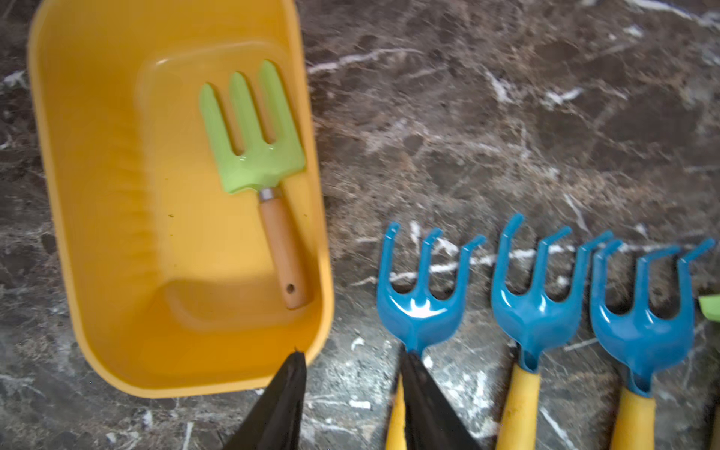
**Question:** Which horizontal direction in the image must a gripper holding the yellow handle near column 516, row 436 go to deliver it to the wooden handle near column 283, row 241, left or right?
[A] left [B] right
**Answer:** A

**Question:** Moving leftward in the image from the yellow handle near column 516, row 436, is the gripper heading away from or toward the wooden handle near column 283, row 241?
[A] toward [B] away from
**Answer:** A

